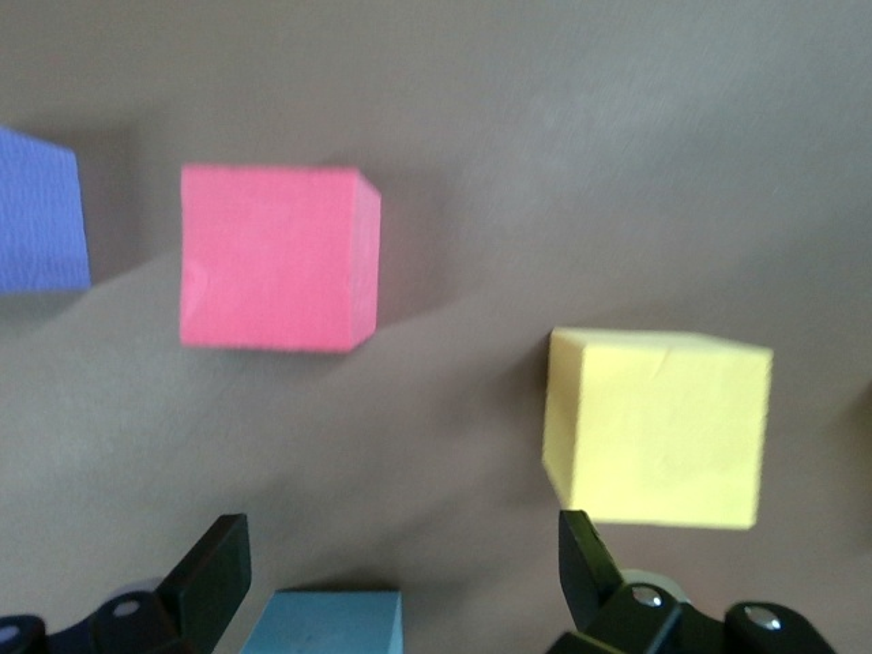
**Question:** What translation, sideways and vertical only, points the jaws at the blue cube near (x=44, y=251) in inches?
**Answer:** Left 6 in; up 3 in.

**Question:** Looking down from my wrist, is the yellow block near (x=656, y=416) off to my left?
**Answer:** Nope.

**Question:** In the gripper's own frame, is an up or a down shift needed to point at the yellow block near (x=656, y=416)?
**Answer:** Up.

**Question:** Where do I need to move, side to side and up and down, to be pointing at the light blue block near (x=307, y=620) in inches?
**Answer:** Left 2 in; down 3 in.

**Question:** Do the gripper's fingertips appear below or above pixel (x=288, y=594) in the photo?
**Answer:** Above.

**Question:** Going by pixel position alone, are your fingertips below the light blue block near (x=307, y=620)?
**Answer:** Nope.

